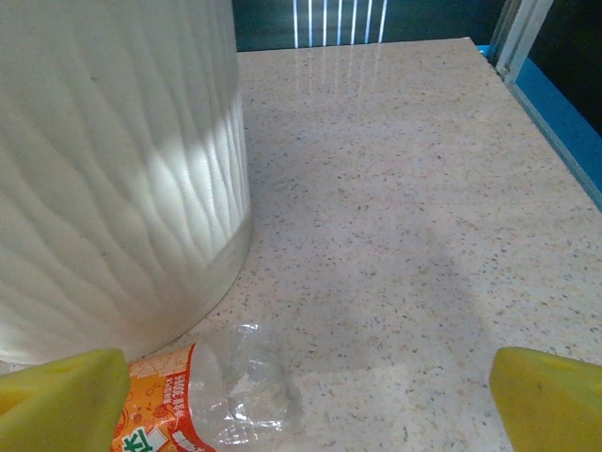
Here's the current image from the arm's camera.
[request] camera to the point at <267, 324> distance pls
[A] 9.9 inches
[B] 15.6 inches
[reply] A
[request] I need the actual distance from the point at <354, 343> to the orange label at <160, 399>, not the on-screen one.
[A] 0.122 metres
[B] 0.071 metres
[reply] A
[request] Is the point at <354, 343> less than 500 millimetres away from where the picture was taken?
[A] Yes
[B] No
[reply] A
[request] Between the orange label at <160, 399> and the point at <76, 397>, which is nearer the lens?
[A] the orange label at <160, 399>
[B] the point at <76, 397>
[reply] B
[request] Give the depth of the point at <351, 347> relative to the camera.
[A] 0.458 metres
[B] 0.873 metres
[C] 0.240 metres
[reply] C
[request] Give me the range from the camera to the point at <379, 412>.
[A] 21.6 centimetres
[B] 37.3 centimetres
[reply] A
